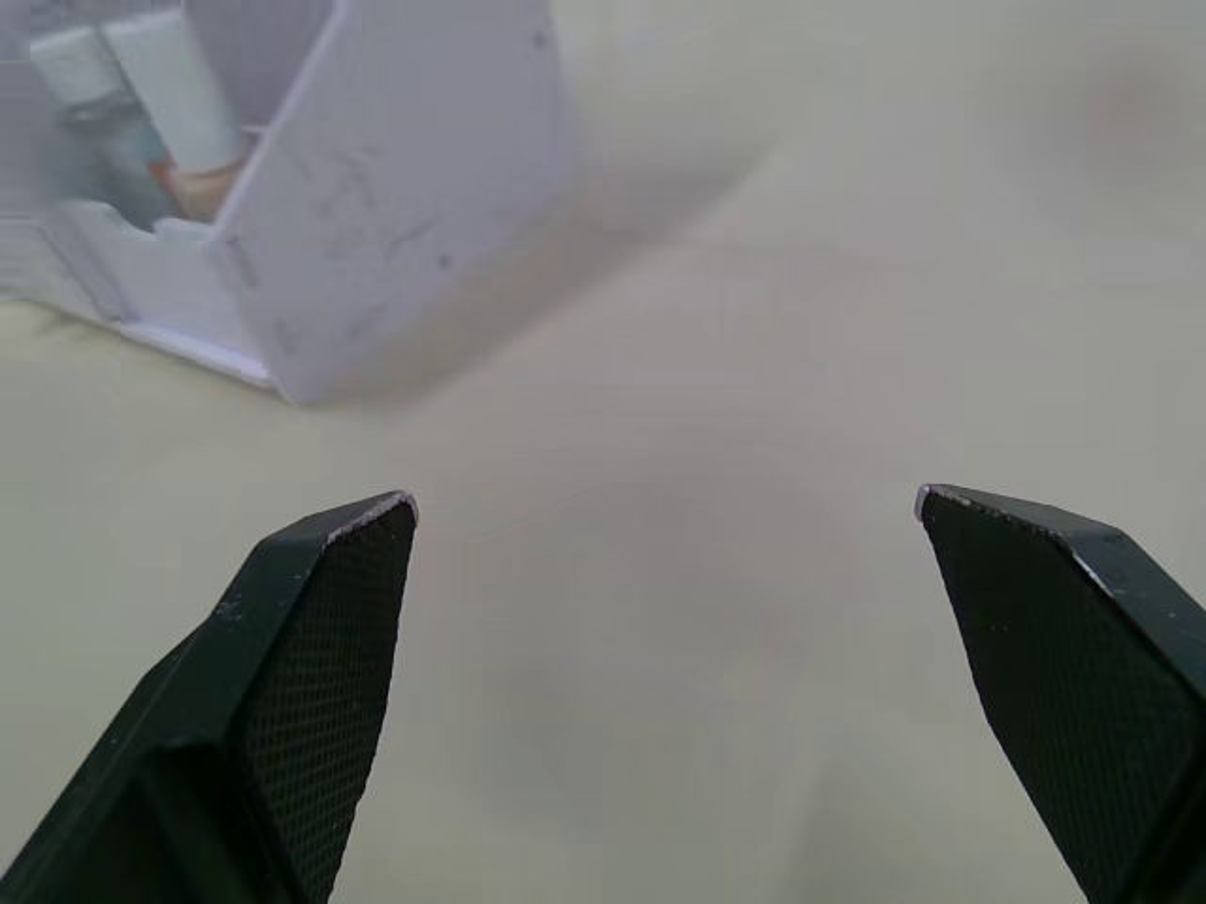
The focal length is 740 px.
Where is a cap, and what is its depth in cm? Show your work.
Pixel: (157, 46)
Edge pixels: (145, 106), (214, 72)
Apparent size = √((214 - 145)² + (106 - 72)²) = 77 px
Real size ≈ 2.3 cm
Distance = focal length · real size / apparent size = 740 · 2.3 / 77 = 22.1 cm
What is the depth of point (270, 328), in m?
0.242
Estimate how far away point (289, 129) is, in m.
0.225
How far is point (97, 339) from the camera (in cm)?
32.4
